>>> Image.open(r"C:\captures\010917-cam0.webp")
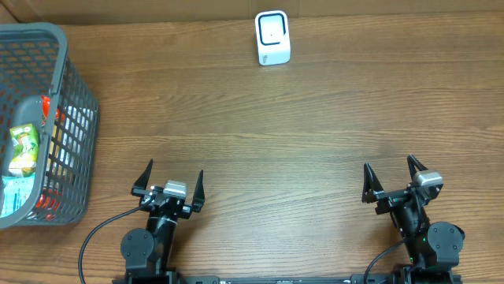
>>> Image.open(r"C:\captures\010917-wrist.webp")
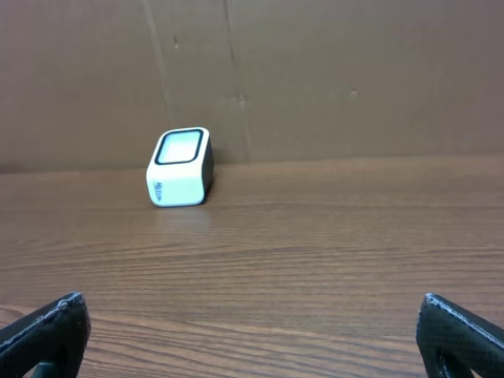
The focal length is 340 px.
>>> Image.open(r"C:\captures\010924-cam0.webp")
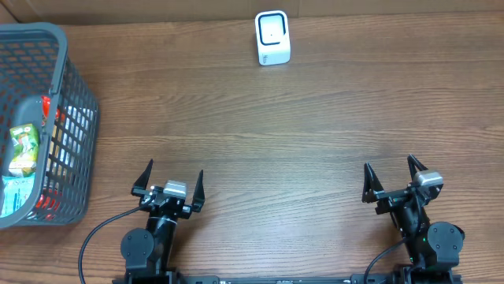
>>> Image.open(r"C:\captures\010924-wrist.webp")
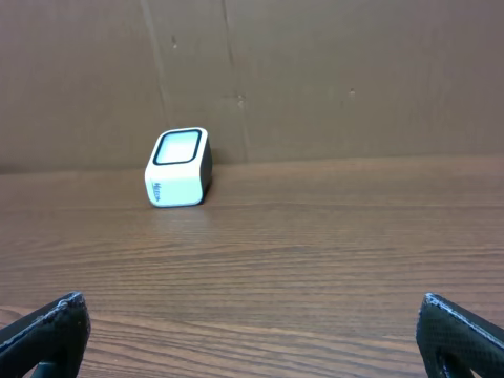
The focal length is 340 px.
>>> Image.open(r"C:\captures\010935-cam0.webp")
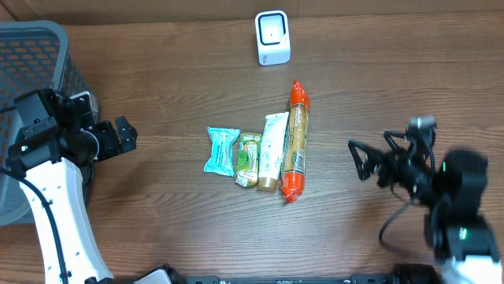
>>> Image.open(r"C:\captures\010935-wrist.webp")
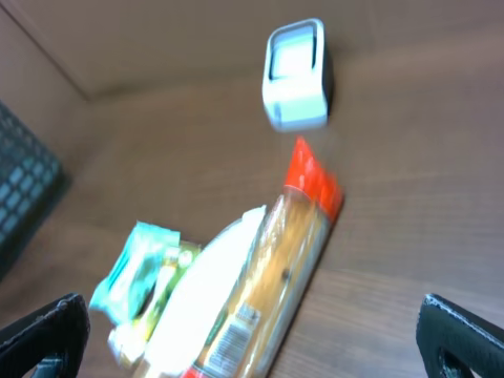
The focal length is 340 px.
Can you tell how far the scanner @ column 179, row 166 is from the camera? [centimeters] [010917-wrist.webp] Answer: Estimated at 52.4 centimeters.
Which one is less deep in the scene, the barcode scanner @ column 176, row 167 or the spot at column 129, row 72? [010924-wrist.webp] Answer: The barcode scanner @ column 176, row 167 is the nearer one.
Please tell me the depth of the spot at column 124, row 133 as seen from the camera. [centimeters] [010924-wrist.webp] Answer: It's 70.1 centimeters away.
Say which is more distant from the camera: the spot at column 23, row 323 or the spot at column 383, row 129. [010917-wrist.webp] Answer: The spot at column 383, row 129 is more distant.
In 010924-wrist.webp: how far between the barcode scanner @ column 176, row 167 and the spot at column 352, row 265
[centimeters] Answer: 29.6 centimeters
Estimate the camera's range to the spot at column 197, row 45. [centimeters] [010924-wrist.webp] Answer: 58.8 centimeters.
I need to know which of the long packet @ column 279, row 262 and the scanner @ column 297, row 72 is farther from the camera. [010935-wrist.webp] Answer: Looks like the scanner.
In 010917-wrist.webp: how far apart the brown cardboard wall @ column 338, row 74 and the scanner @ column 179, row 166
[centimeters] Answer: I'd say 30.0 centimeters.
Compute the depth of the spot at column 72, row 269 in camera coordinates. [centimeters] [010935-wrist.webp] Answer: 53.2 centimeters or so.
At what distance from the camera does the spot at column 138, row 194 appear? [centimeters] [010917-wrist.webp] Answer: It's about 60.4 centimeters away.
